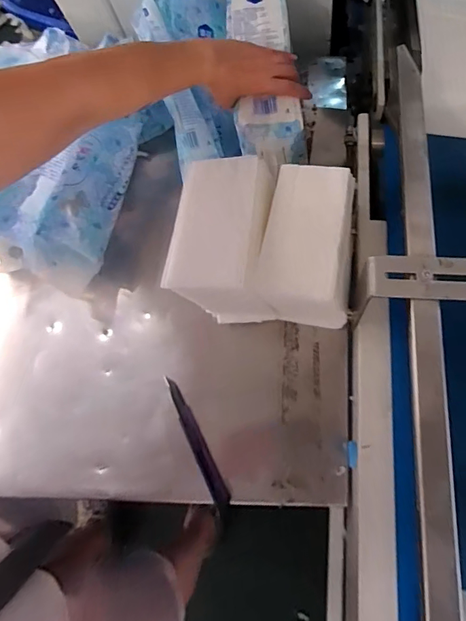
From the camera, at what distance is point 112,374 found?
0.667m

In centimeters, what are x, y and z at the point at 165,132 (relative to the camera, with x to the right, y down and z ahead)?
(-11.5, -31.5, 73.6)

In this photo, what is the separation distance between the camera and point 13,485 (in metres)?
0.657

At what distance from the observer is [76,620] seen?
0.602m

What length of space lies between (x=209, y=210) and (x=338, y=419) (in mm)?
324

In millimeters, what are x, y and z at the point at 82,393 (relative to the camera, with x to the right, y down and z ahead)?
(-185, 91, 668)

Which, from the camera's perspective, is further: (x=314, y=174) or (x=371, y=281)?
(x=314, y=174)

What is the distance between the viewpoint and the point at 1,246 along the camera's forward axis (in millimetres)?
690

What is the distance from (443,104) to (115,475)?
2.077 ft

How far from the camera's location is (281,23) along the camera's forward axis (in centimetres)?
55.1

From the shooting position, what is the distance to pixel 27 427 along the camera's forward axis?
680 mm

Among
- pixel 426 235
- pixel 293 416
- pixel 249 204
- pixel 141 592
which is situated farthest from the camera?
pixel 141 592

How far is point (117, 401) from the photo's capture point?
2.140 feet

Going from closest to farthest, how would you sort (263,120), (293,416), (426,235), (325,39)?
(426,235), (263,120), (293,416), (325,39)

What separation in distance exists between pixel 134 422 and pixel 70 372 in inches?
4.69

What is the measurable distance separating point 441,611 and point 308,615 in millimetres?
1083

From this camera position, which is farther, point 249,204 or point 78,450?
point 78,450

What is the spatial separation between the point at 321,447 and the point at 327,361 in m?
0.103

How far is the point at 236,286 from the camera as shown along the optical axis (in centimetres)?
46.5

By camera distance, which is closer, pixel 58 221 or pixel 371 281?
pixel 371 281

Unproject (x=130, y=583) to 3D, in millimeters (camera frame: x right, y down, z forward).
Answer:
(-129, 367, 791)

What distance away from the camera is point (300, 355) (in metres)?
0.617

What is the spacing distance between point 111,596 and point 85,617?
3.74 inches
